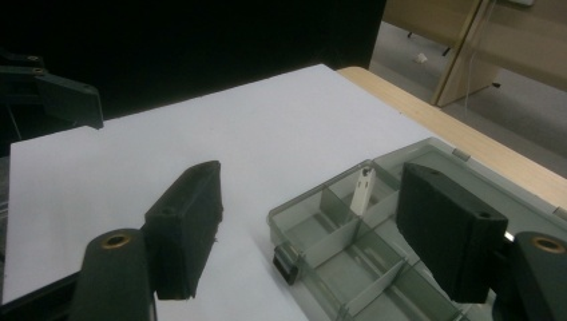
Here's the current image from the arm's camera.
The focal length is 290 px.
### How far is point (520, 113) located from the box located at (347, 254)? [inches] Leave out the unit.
73.9

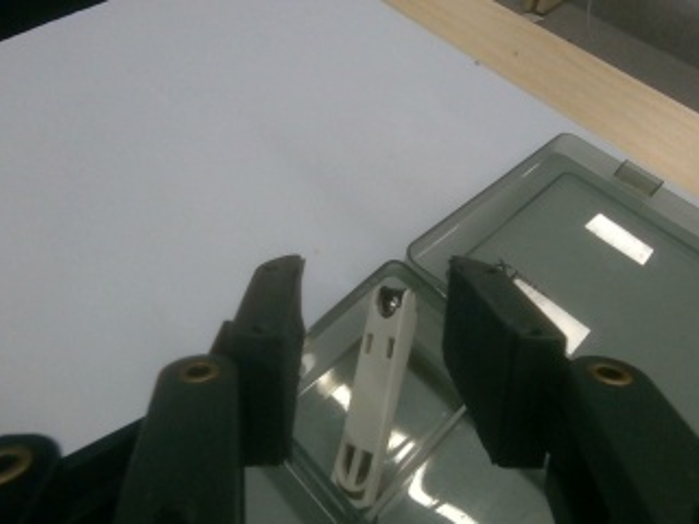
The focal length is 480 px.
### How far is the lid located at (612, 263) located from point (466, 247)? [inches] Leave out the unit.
2.6

